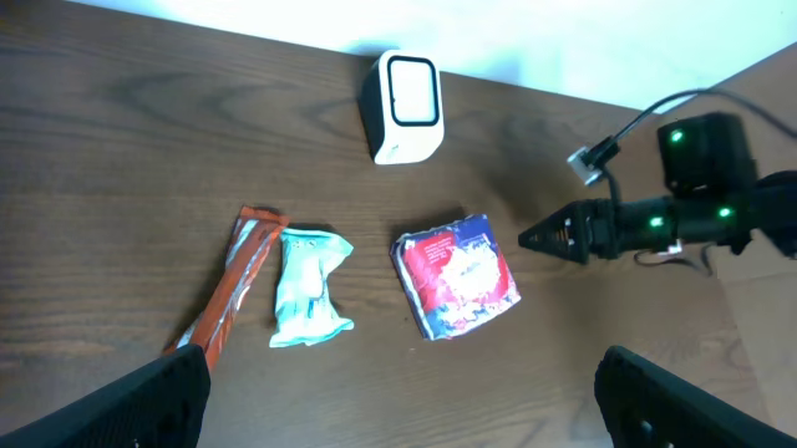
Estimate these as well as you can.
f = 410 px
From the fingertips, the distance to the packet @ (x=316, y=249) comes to 13 in.
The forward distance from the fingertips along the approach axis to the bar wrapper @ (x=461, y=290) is 12 in.
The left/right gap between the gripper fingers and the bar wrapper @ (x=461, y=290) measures 3 in right.
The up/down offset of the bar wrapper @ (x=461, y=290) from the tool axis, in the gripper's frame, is 8 in down.
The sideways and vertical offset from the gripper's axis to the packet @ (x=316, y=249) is 3 in left and 5 in down.
